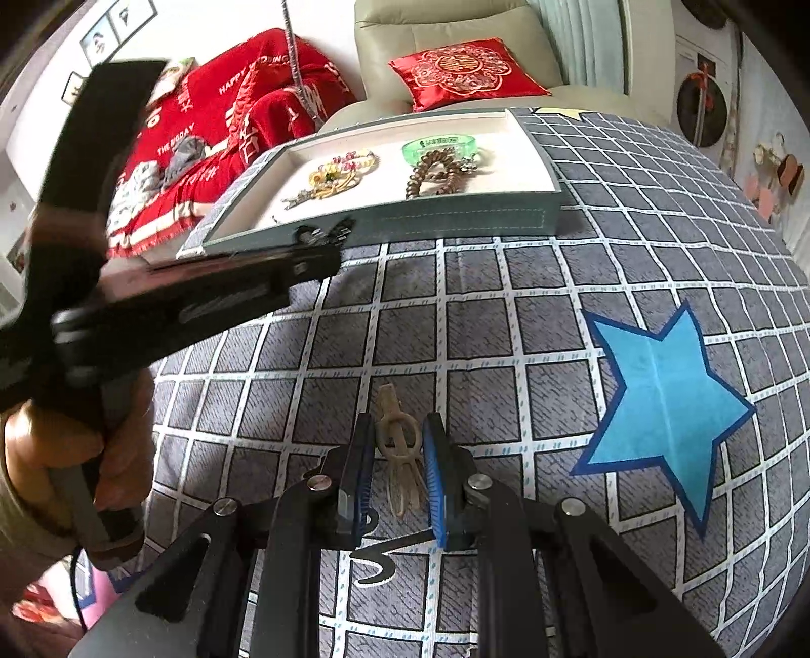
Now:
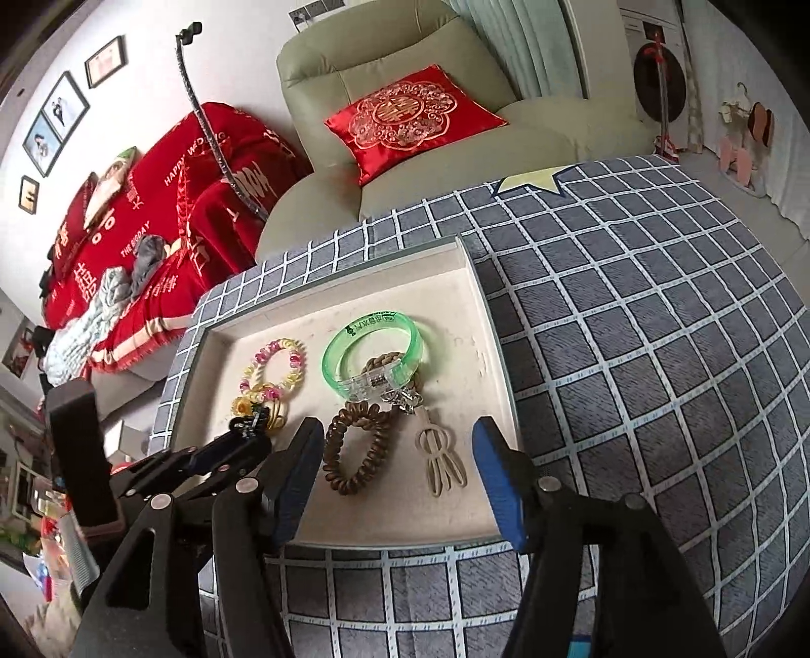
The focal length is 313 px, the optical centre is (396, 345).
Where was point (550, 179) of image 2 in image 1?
[576, 114]
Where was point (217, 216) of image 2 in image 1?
[277, 113]
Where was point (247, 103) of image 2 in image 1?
[317, 38]
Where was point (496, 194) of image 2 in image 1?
[534, 112]
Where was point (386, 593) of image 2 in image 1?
[437, 270]
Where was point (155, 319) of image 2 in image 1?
[185, 204]
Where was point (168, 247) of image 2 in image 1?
[209, 148]
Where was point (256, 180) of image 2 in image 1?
[313, 99]
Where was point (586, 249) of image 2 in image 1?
[595, 143]
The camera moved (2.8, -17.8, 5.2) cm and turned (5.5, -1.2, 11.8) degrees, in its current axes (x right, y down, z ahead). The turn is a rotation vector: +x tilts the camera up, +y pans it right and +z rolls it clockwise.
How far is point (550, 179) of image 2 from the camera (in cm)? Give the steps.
Match in image 1: (576, 114)
Lens distortion: too large to triangulate
Estimated depth ≈ 29.4 cm
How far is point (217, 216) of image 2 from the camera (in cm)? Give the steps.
Match in image 1: (277, 113)
Lens distortion: too large to triangulate
Estimated depth ≈ 69.9 cm
